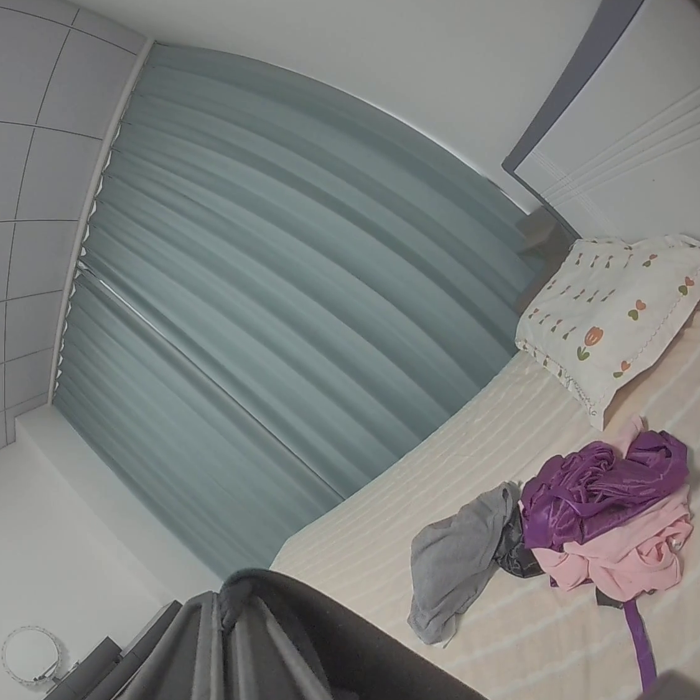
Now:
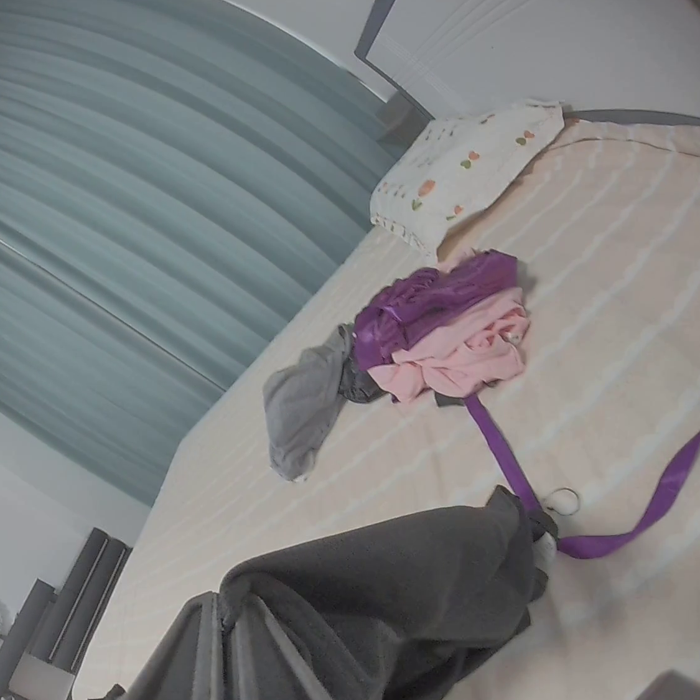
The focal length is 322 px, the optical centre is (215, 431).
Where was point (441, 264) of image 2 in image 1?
[609, 432]
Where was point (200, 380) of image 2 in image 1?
[317, 483]
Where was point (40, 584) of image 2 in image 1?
[108, 642]
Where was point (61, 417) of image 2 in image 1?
[168, 487]
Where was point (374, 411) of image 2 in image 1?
[529, 590]
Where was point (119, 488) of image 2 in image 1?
[208, 567]
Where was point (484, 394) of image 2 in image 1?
[642, 601]
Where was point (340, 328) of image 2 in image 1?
[503, 489]
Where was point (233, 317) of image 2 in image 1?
[360, 424]
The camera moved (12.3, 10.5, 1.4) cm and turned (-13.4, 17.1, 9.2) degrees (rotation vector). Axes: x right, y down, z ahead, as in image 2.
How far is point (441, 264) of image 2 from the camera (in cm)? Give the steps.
Same point in image 1: (609, 432)
Lens distortion: too large to triangulate
Depth by eye ≈ 47.9 cm
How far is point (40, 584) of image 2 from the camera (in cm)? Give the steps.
Same point in image 1: (108, 642)
Lens distortion: too large to triangulate
Depth by eye ≈ 221.4 cm
